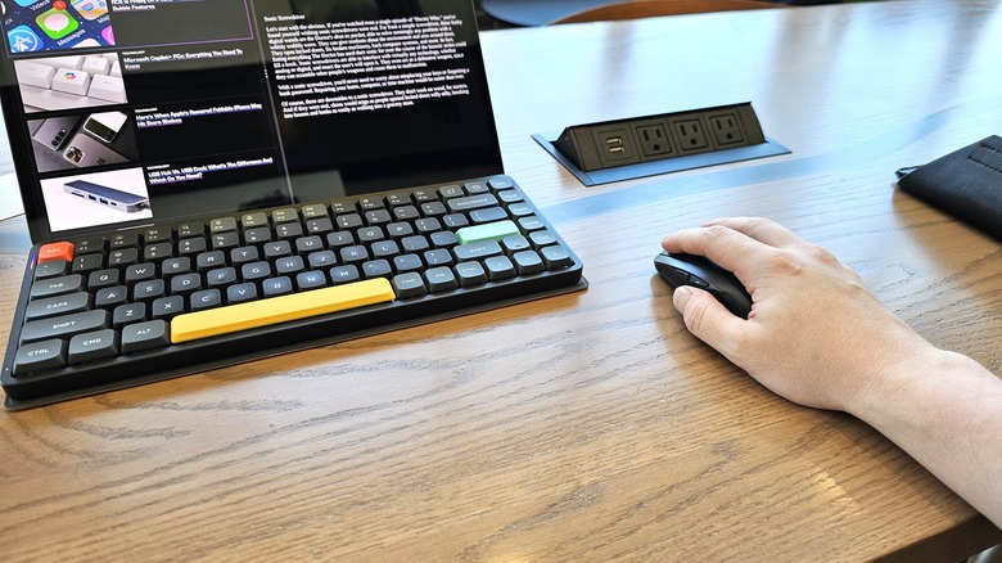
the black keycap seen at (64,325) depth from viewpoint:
51 cm
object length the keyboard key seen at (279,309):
12 cm
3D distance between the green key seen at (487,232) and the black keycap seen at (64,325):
24 cm
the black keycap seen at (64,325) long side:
5 cm
